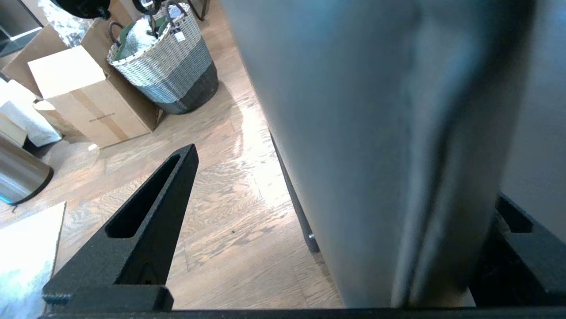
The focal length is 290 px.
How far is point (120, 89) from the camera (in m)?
1.210
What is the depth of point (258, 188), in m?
0.993
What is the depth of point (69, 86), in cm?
115.9
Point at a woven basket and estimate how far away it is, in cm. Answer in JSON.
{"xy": [170, 70], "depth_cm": 121.8}
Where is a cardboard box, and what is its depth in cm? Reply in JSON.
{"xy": [69, 76], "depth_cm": 114.5}
